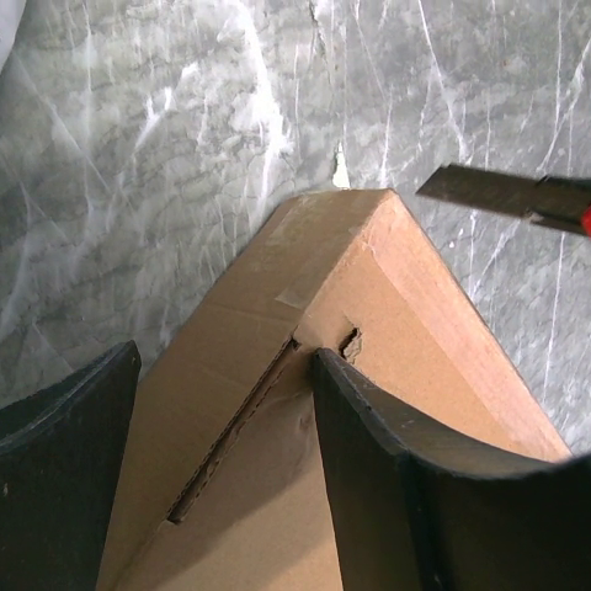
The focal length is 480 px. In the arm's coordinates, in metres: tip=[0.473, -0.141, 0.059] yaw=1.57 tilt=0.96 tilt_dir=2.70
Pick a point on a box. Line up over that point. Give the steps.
Box: at (221, 507)
Where the gripper would land: (203, 349)
Error right in the picture ≈ -0.007 m, after correcting for the viewing angle (in raw pixels, the point is right of the landing spot)
Error up in the picture ≈ -0.042 m
Picture right, in the arm's axes = (cos(yaw), sin(yaw)) = (cos(1.57), sin(1.57)) = (0.001, 1.000)
Picture up, in the arm's axes = (-sin(yaw), cos(yaw)) = (-1.000, 0.001)
Move = error right × picture right + error up × picture up = -0.007 × (0.001, 1.000) + (-0.042) × (-1.000, 0.001) = (0.042, -0.007) m
Target = tip + move = (0.473, -0.141) + (0.042, -0.007) = (0.515, -0.148) m
Length of the move = √(0.042² + (-0.007)²) = 0.043 m
Lined up before the move (within 0.02 m)? 0.043 ≥ 0.02, so no
